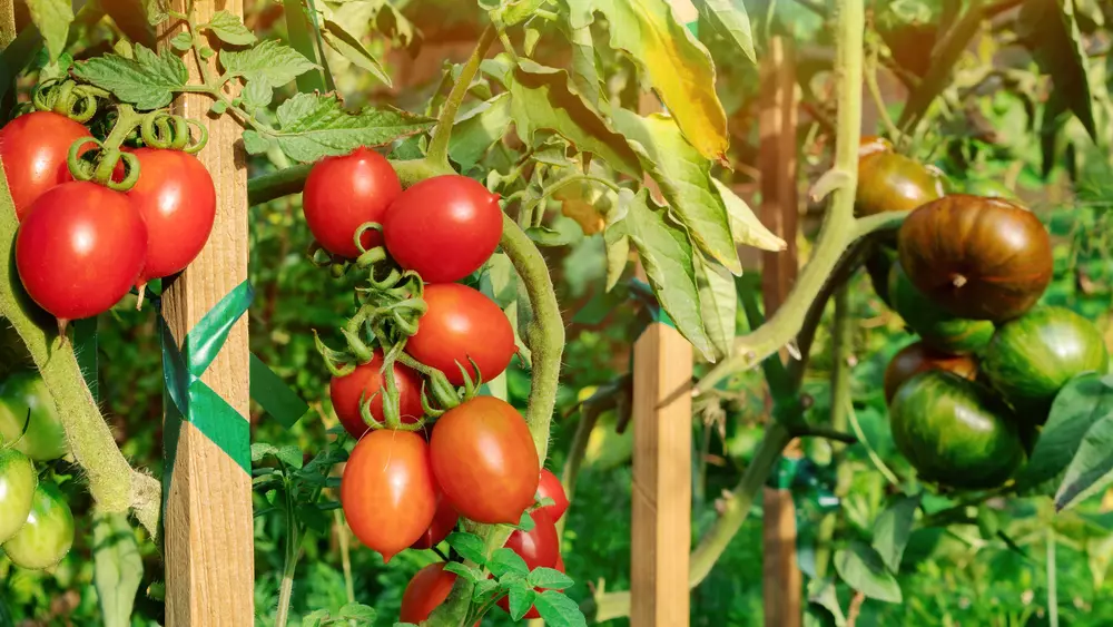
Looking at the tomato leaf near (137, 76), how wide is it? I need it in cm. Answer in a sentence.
To grasp the tomato leaf near (137, 76), the gripper must open about 2.6 cm.
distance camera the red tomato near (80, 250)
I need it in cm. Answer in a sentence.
The red tomato near (80, 250) has a depth from the camera of 63.7 cm.
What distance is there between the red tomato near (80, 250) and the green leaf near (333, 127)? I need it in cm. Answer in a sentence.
In the real scene, the red tomato near (80, 250) and the green leaf near (333, 127) are separated by 12.8 cm, point to point.
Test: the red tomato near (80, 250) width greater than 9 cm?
No
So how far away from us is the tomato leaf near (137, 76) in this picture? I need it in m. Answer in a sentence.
The camera sees the tomato leaf near (137, 76) at a depth of 0.690 m.
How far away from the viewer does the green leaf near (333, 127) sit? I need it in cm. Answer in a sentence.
In camera coordinates, the green leaf near (333, 127) has a depth of 71.0 cm.
